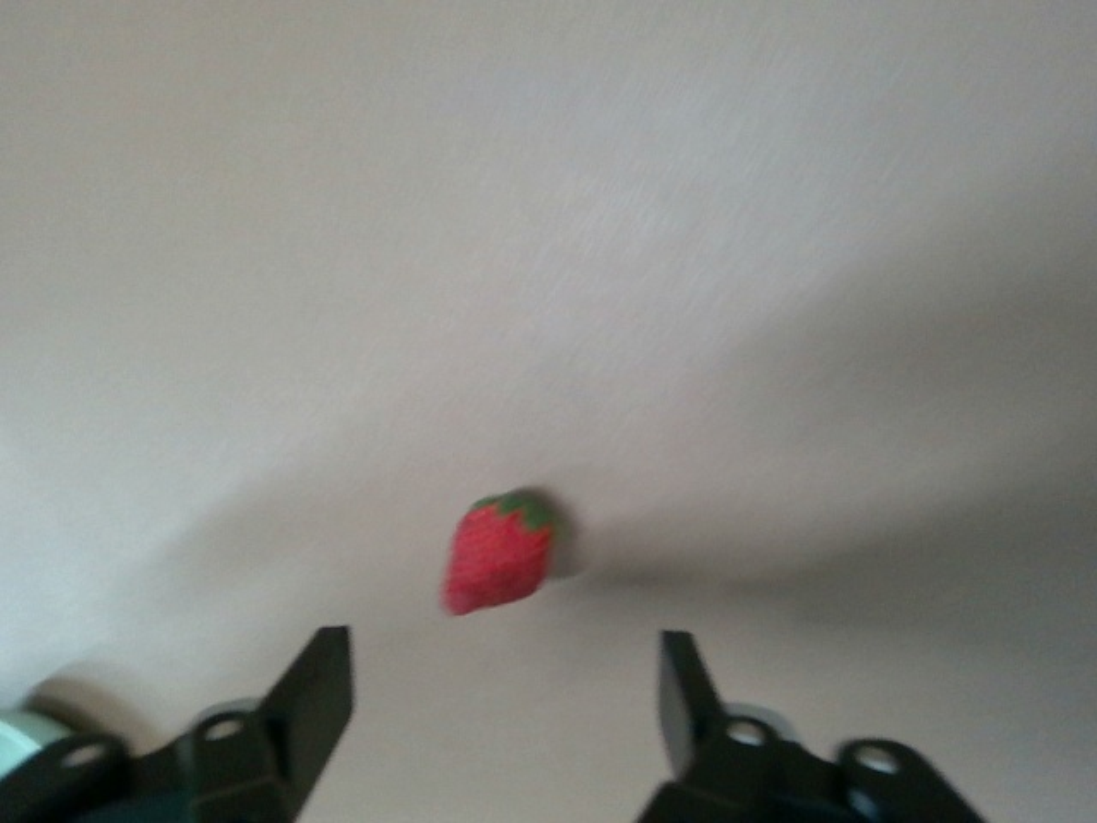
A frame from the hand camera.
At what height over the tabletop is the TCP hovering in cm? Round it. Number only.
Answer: 5
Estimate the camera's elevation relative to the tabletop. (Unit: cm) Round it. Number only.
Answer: 18
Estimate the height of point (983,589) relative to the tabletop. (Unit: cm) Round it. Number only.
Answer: 0
